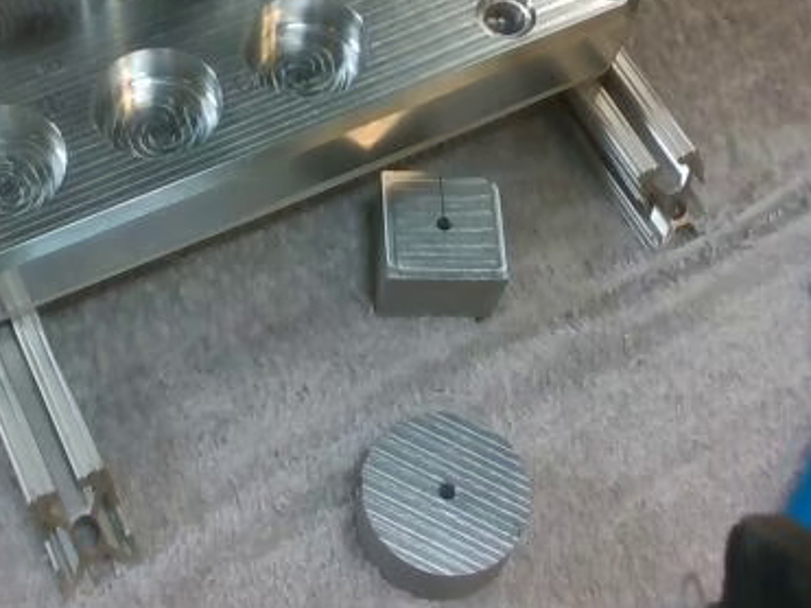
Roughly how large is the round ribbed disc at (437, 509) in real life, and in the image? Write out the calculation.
Real span ~ 5.1 cm
Endpoints: (400, 584), (478, 427)
Span in the image = sqrt((478 - 400)**2 + (584 - 427)**2) = 175 px
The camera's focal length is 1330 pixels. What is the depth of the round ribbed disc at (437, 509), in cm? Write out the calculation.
Depth = focal length * real span / span in the image = 1330 * 5.1 / 175 = 38.8 cm
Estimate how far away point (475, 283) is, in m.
0.42
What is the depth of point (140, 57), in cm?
42.0
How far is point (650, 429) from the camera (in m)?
0.43
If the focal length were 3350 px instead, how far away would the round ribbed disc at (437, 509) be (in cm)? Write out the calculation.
Depth = focal length * real span / span in the image = 3350 * 5.1 / 175 = 97.6 cm
